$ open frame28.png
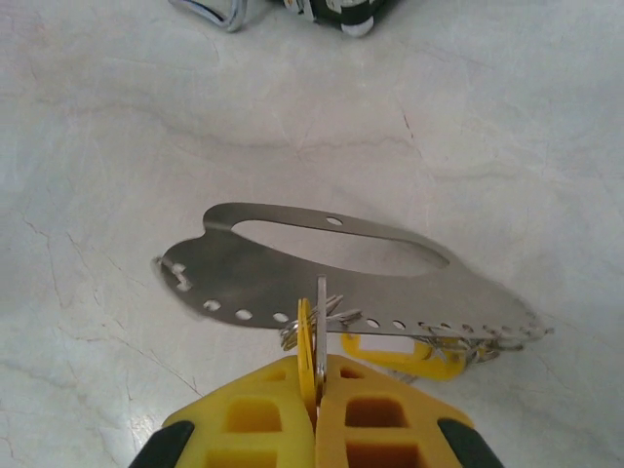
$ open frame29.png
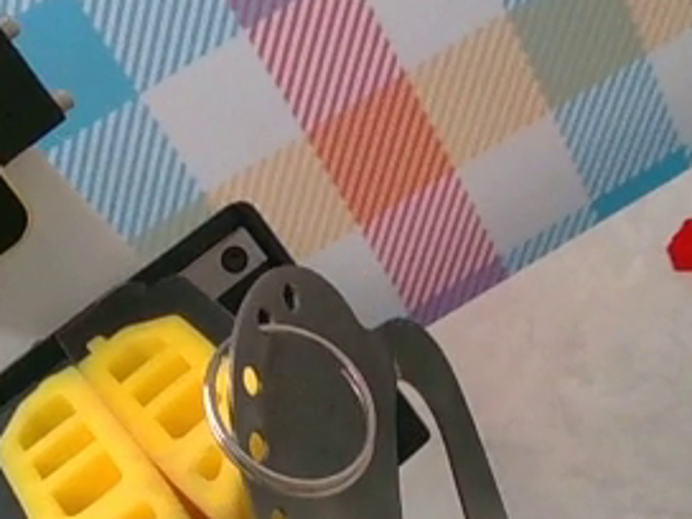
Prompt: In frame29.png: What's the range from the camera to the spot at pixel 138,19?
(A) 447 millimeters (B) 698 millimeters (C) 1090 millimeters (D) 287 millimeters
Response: B

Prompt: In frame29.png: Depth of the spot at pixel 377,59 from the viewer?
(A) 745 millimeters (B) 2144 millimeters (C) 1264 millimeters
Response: A

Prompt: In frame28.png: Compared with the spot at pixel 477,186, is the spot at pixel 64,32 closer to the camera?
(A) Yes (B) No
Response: B

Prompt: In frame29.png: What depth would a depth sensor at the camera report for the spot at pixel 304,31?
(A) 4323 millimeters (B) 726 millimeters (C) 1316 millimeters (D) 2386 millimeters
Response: B

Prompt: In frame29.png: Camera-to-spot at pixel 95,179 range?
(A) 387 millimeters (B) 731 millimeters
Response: B

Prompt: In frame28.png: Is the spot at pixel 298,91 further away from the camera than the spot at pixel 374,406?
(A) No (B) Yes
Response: B

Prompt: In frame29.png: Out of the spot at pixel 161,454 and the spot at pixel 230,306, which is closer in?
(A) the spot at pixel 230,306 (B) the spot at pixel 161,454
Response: B

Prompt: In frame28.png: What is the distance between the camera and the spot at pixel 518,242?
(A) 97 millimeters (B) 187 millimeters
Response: B

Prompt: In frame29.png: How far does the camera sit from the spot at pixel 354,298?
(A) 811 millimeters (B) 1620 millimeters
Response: A

